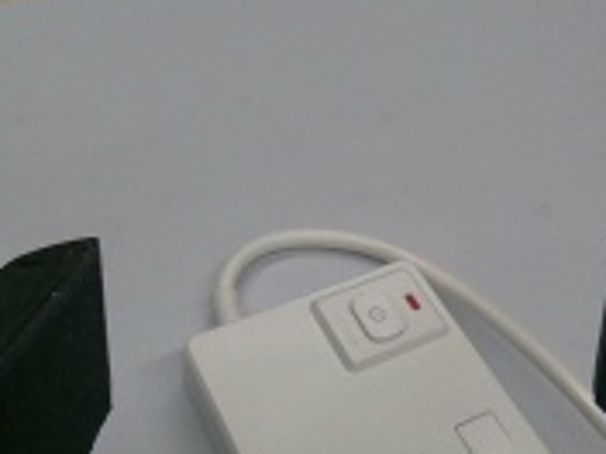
**which is nearer, the spot at pixel (587, 163) or the spot at pixel (432, 331)**
The spot at pixel (432, 331)

**How far is the spot at pixel (490, 111) beyond the switch at (377, 321) as seen from the camera?**
Around 4 inches

**Depth to the spot at pixel (12, 187), please.**
Around 12 inches

**I need the depth offset of the spot at pixel (545, 46) relative to the spot at pixel (304, 331), please.**
Around 6 inches

**Along the viewing direction, how far away is the spot at pixel (222, 80)?**
Around 14 inches

**What's the distance between the switch at (377, 321) and the spot at pixel (587, 163)?**
Around 6 inches

**Using depth, how far is the spot at pixel (545, 46) from the spot at pixel (432, 331)?**
Around 8 inches

